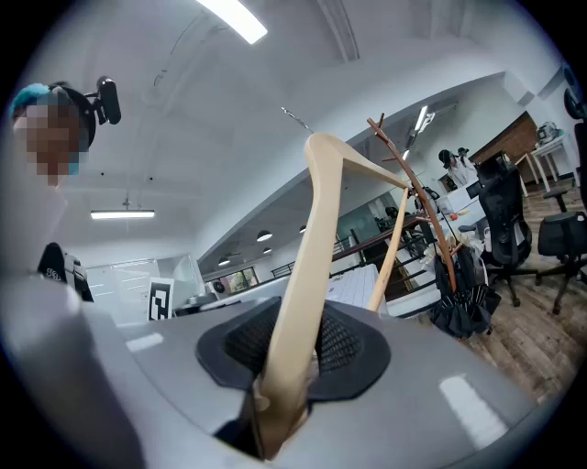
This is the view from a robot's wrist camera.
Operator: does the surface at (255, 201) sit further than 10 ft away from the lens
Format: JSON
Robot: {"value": false}
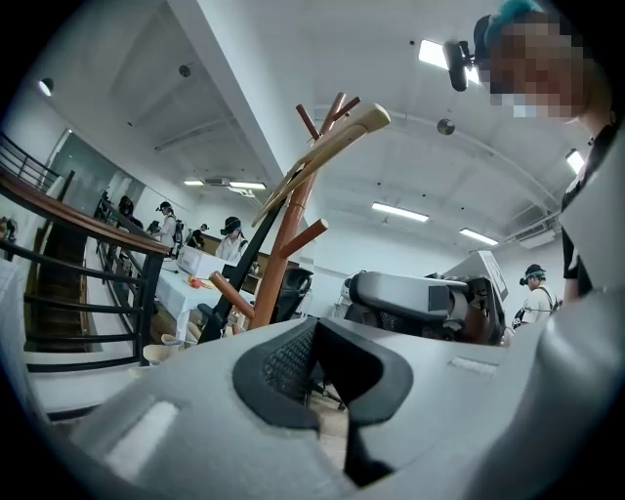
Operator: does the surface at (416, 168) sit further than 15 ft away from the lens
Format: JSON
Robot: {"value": false}
